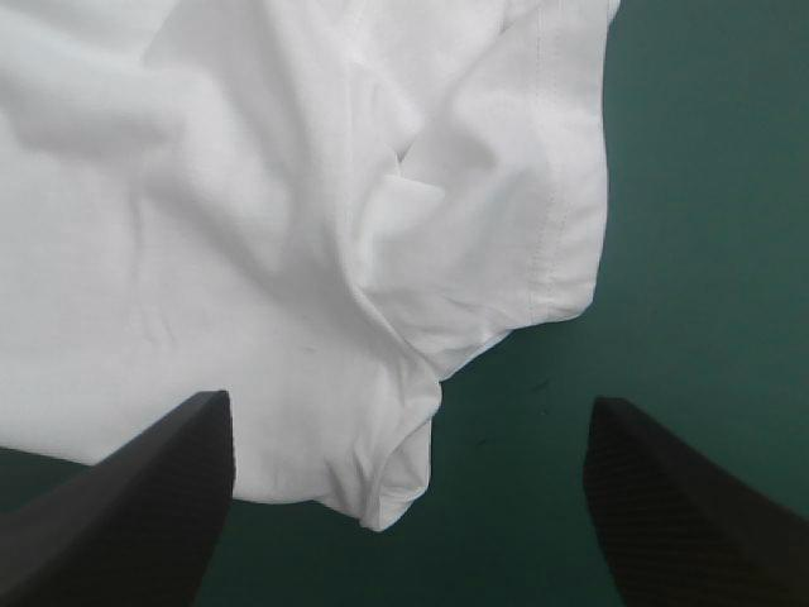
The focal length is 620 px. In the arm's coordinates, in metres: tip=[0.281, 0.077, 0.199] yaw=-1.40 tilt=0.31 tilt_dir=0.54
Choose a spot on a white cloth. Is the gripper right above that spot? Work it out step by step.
White cloth: pixel (293, 205)
Going straight down, the gripper lands at: (439, 341)
Gap right in the image: about -0.056 m
Gap up in the image: about 0.048 m
Image right, in the arm's axes = (cos(yaw), sin(yaw)) = (cos(-1.40), sin(-1.40)) = (0.170, -0.985)
Image up, in the arm's axes = (-sin(yaw), cos(yaw)) = (0.985, 0.170)
Move = gap right * image right + gap up * image up = -0.056 * (0.170, -0.985) + 0.048 * (0.985, 0.170) = (0.038, 0.063) m
Goal = tip + move = (0.281, 0.077) + (0.038, 0.063) = (0.319, 0.140) m
Distance to move = sqrt(0.038^2 + 0.063^2) = 0.074 m
Lined up (within 0.02 m)? 0.074 >= 0.02, so no
